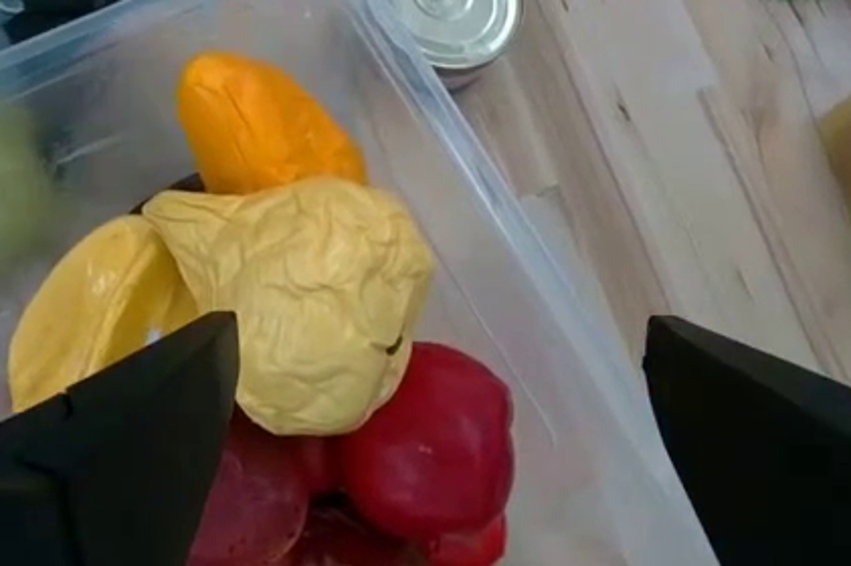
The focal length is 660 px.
Would the red pepper @ (x=431, y=439) have to move rightward in the image to sit directly above or below the orange pepper @ (x=263, y=122)? -> No
If the image is revealed gradually from the bottom up, which of the orange pepper @ (x=263, y=122) or the red pepper @ (x=431, y=439) appears last? -> The orange pepper
Splitting the image with a vertical line between the orange pepper @ (x=263, y=122) and the red pepper @ (x=431, y=439), is the orange pepper @ (x=263, y=122) in the left or right part? -> Left
